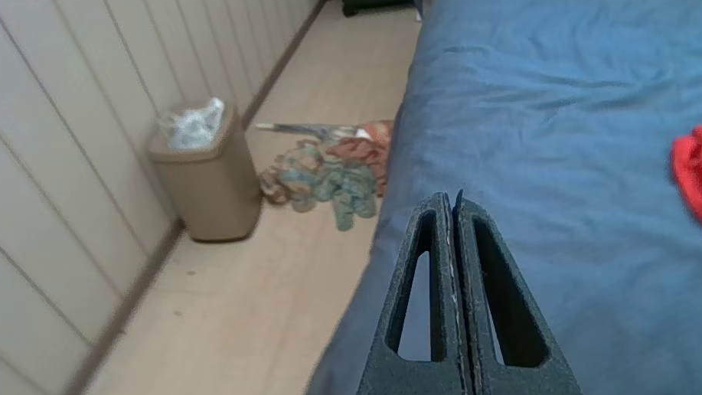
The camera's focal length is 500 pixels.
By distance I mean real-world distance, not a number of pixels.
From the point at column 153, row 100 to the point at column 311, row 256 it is 18.9 inches.
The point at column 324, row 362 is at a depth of 18.4 inches.
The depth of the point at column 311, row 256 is 45.2 inches.
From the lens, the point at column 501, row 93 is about 24.3 inches away.
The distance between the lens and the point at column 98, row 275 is 39.8 inches.
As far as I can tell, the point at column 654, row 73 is 24.8 inches from the camera.
